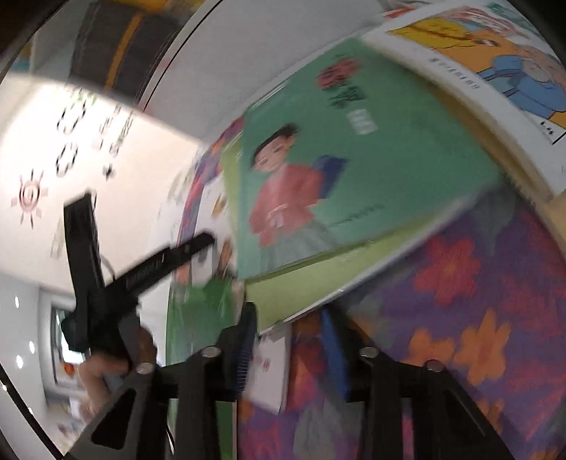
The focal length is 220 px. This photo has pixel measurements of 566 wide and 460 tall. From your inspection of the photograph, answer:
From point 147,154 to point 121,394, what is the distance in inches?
68.49

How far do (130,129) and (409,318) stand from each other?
74.86 inches

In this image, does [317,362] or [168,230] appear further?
[168,230]

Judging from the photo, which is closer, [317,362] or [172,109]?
[317,362]

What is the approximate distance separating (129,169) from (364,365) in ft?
5.56

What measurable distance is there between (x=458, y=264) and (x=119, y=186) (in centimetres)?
166.1

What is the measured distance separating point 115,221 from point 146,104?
114.3 cm

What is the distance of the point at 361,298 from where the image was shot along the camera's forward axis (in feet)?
0.32

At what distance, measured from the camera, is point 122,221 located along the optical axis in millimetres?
1174

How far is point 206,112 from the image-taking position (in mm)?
388

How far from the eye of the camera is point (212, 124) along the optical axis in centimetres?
41.7

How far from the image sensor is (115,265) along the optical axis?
3.590 feet

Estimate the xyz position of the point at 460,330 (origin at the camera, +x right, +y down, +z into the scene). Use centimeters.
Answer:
(7.1, 3.7, 6.0)

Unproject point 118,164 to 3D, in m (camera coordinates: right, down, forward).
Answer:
(-1.149, -0.488, 1.201)

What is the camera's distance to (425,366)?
0.05 m

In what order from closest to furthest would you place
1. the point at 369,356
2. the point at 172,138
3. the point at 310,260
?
the point at 369,356 < the point at 310,260 < the point at 172,138

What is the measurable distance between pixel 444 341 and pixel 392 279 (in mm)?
38

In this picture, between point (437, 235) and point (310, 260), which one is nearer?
point (437, 235)

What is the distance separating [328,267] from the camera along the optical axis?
9.7 cm

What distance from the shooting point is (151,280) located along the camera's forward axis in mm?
145

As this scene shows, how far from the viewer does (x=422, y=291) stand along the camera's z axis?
0.08 meters

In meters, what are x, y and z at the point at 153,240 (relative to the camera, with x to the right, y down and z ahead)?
(-0.303, 0.019, 0.457)

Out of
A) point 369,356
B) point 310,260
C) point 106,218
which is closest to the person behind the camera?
point 369,356
